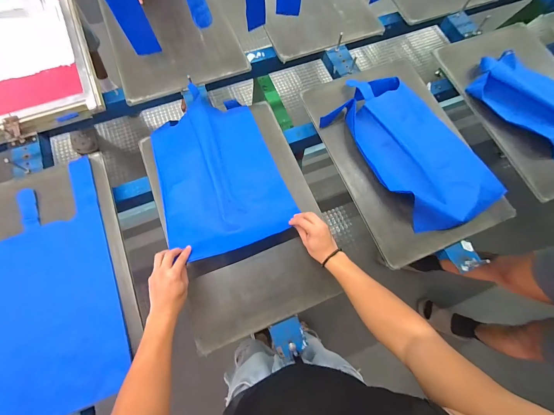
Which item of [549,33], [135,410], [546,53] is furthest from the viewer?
[549,33]

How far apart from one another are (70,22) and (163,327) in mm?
1009

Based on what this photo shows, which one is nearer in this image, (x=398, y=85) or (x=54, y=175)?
(x=54, y=175)

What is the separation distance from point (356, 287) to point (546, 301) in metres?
0.77

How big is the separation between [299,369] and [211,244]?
34.9cm

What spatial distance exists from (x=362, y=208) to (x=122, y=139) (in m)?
1.75

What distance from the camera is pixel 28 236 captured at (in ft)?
2.15

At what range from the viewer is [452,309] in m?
1.31

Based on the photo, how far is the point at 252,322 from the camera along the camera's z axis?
612mm

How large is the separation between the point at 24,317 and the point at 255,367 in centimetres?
56.1

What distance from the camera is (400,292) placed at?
4.856ft

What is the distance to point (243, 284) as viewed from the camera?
2.086 ft

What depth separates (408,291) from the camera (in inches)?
57.34

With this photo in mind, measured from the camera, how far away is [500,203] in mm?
710

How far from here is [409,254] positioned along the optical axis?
2.170 feet

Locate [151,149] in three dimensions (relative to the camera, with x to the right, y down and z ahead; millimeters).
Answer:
(-361, -167, 742)

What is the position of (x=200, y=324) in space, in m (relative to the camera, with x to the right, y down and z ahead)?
(-0.177, 0.271, 0.598)

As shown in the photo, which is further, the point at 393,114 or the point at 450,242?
the point at 393,114

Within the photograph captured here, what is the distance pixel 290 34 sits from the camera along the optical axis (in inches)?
35.38

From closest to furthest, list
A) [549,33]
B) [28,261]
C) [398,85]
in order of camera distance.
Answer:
[28,261], [398,85], [549,33]

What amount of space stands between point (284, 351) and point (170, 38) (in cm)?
103.0

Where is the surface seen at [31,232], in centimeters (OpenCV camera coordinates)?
(-62.5, 6.4, 65.5)
